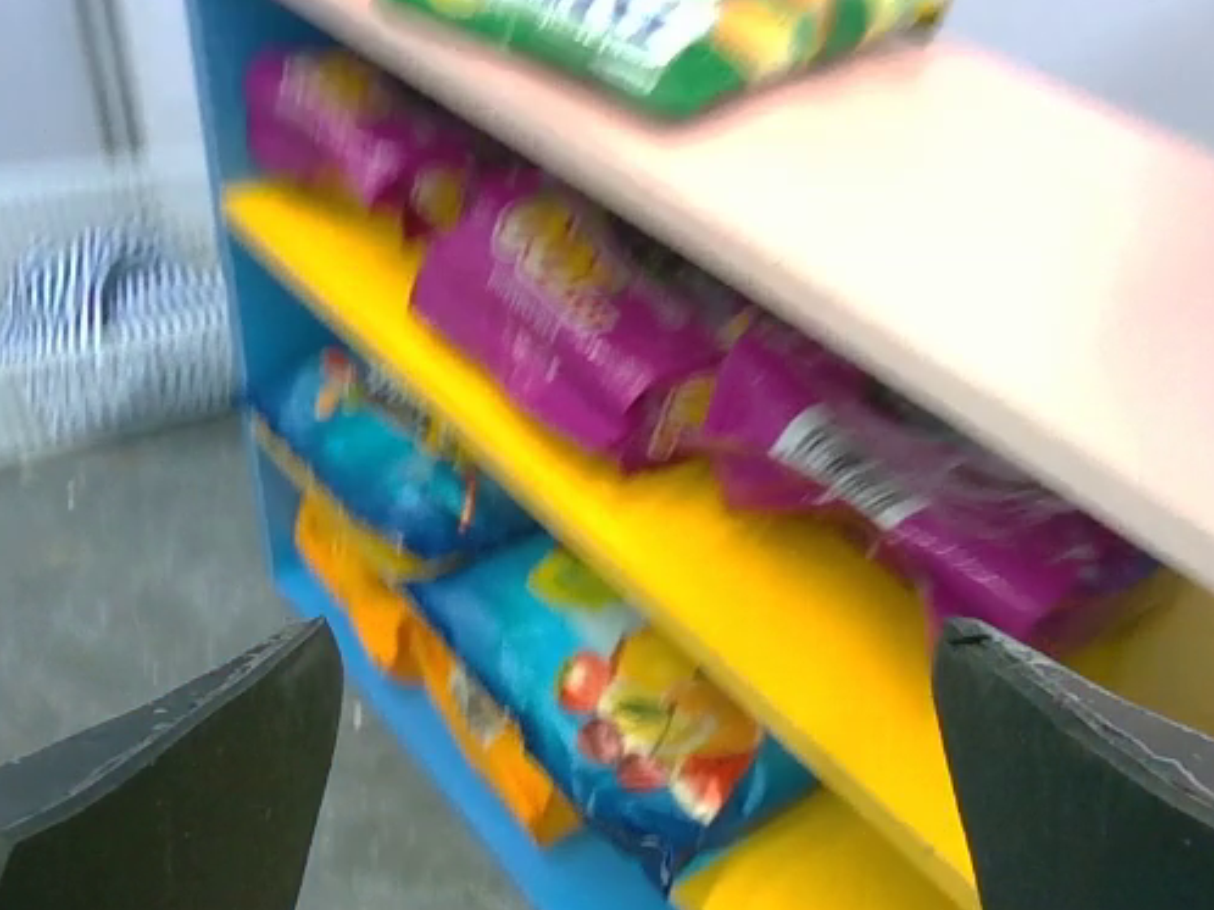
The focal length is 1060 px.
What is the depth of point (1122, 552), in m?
0.293
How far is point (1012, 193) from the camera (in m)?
0.308
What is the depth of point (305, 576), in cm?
68.4
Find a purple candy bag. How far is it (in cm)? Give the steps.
Pixel: (588, 337)
Opposite edges: (510, 396), (633, 257)
Span in pixels = √((633 - 510)² + (396 - 257)²) = 186 px
Real span ≈ 6.9 cm
Depth = focal length · real span / span in pixels = 1060 · 6.9 / 186 = 39.3 cm
